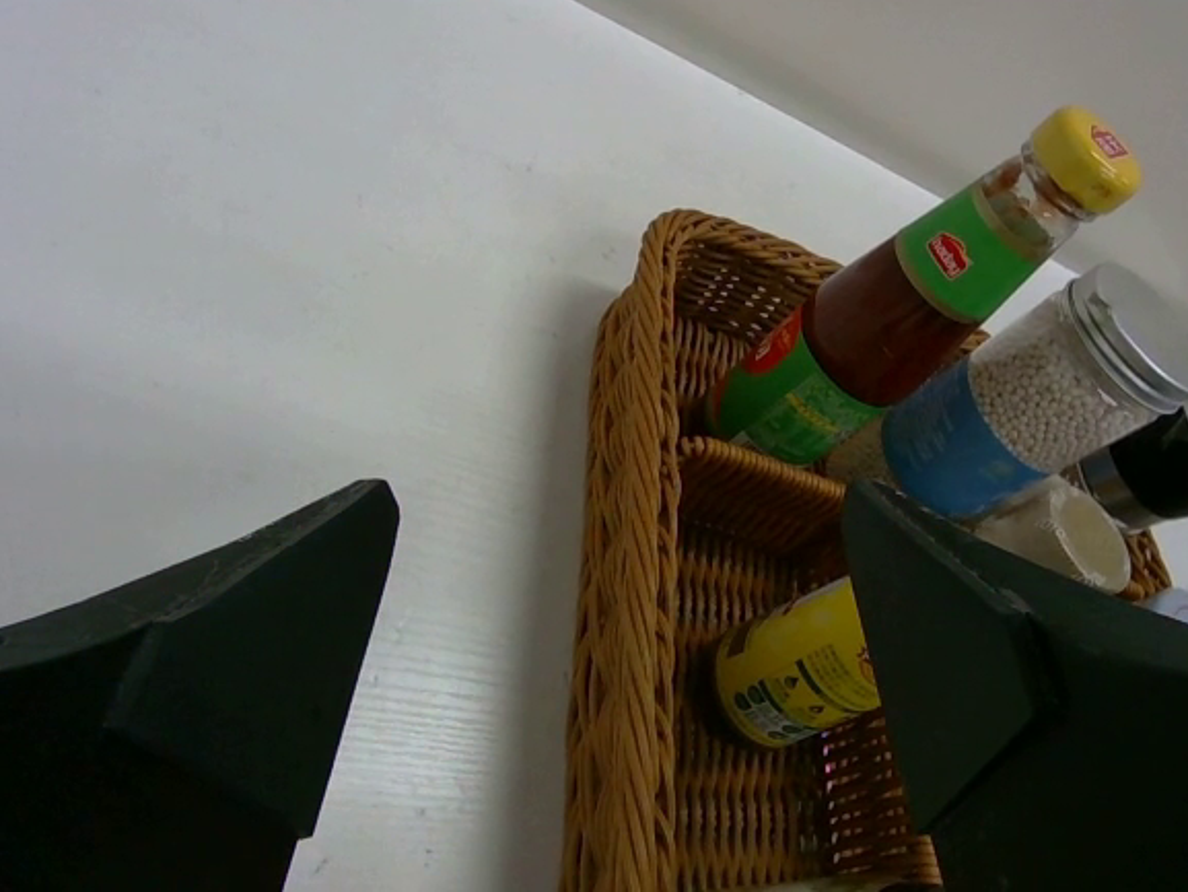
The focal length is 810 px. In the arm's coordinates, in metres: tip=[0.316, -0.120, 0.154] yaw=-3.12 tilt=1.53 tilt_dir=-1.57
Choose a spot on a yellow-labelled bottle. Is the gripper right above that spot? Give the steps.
Yellow-labelled bottle: at (797, 666)
Where the gripper would land: (394, 701)
Gap right in the image ≈ 0.105 m
Gap up in the image ≈ 0.009 m
Image right, in the arm's axes = (cos(yaw), sin(yaw)) = (cos(-3.12), sin(-3.12)) = (-1.000, -0.022)
Image up, in the arm's axes = (-sin(yaw), cos(yaw)) = (0.022, -1.000)
Move = gap right × image right + gap up × image up = 0.105 × (-1.000, -0.022) + 0.009 × (0.022, -1.000) = (-0.105, -0.011) m
Goal = tip + move = (0.316, -0.120) + (-0.105, -0.011) = (0.211, -0.131) m
Length of the move = √((-0.105)² + (-0.011)²) = 0.106 m
Lined up (within 0.02 m)? 0.106 ≥ 0.02, so no
